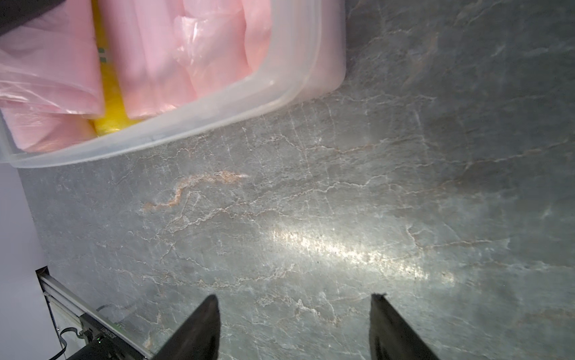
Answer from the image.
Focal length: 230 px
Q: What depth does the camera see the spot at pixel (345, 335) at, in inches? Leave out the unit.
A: 7
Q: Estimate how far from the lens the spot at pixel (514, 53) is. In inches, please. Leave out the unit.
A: 4
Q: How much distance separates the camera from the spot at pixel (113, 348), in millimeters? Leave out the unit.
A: 407
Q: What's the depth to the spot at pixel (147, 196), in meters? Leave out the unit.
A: 0.27
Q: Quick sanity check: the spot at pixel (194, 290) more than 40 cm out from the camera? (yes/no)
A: no
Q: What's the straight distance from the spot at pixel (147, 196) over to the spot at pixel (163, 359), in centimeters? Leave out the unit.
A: 24
